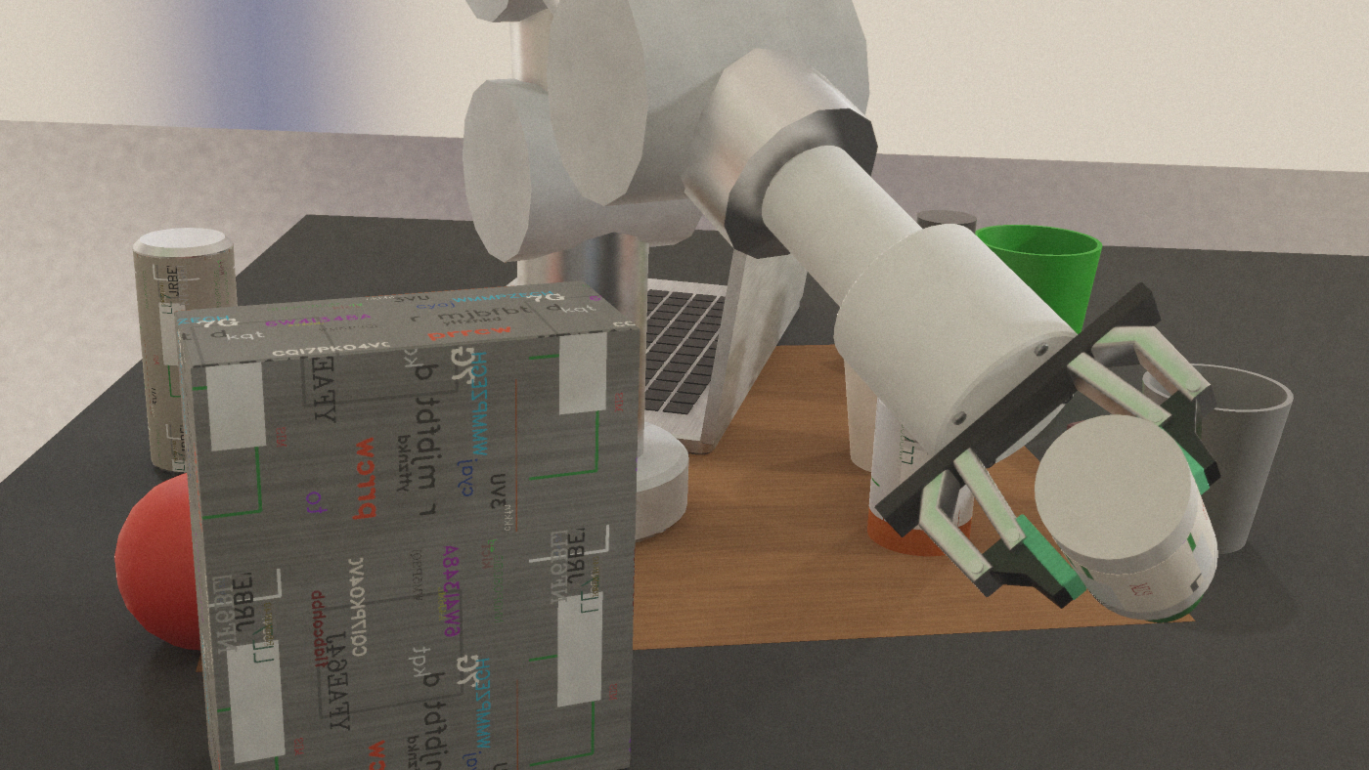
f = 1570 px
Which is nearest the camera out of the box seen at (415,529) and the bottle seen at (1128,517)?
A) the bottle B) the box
A
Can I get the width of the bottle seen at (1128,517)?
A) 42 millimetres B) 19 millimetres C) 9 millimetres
A
